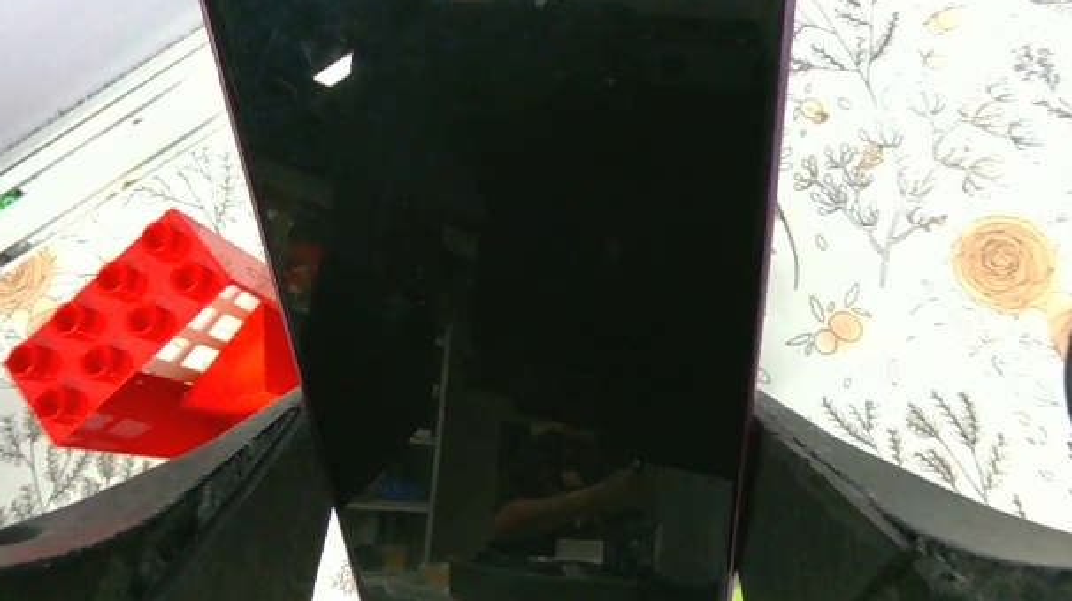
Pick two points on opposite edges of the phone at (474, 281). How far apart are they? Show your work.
Real size ≈ 6.7 cm
Edge pixels: (278, 281), (763, 281)
Size in the image = 763 − 278 = 485 px
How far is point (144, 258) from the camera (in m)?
0.208
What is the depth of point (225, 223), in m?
0.349
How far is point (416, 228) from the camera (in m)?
0.102
